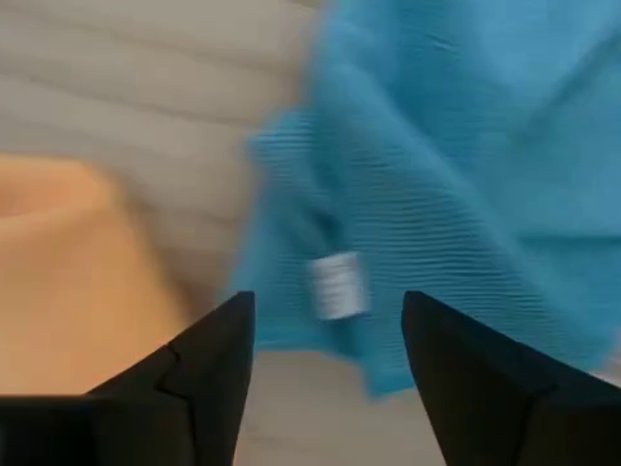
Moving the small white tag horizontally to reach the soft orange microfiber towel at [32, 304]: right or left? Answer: left
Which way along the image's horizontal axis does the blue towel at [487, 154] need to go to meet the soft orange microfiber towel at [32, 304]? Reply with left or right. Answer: left
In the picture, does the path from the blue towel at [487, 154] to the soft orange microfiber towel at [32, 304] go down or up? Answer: down
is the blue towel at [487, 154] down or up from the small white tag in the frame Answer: up
